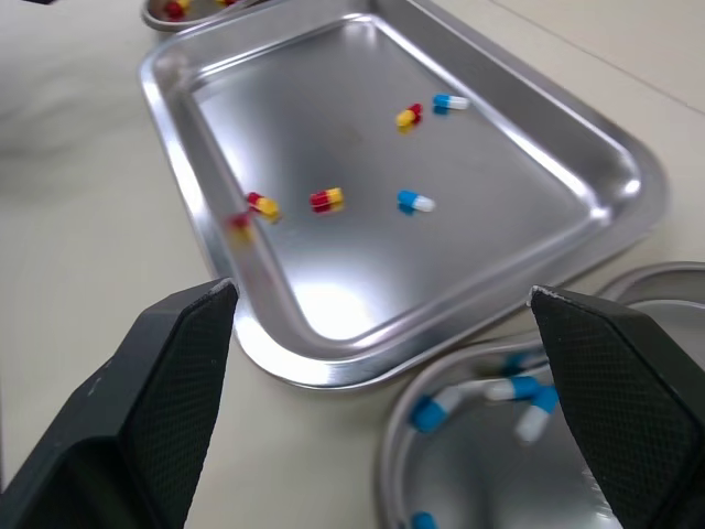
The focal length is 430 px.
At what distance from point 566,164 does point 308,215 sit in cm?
14.4

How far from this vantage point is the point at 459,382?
166 millimetres

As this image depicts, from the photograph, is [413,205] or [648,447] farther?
[413,205]

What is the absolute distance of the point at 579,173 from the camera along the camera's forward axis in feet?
0.742

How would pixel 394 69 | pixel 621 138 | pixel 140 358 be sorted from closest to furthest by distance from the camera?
pixel 140 358 → pixel 621 138 → pixel 394 69

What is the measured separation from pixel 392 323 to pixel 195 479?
0.129 m

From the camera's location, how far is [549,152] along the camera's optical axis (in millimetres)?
240

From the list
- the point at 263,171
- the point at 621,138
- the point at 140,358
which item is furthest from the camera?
the point at 263,171

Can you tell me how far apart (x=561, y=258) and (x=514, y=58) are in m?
0.145

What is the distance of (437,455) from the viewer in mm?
157

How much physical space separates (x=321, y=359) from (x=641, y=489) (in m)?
0.112

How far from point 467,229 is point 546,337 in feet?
0.424

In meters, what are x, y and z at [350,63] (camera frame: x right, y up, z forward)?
(-0.002, 0.155, 0.319)

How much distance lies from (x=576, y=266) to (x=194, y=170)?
197 millimetres

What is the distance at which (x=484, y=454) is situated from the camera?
15.8 cm

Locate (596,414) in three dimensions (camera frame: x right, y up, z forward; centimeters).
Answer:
(4.4, -2.6, 7.6)

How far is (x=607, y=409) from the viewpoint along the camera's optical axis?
73 millimetres

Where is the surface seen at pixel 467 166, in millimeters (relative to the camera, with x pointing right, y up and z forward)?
(66, 59, 245)

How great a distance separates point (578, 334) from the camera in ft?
0.272

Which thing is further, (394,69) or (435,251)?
(394,69)

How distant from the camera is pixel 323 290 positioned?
0.208 metres

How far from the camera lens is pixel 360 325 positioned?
0.195m

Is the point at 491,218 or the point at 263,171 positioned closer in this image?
the point at 491,218
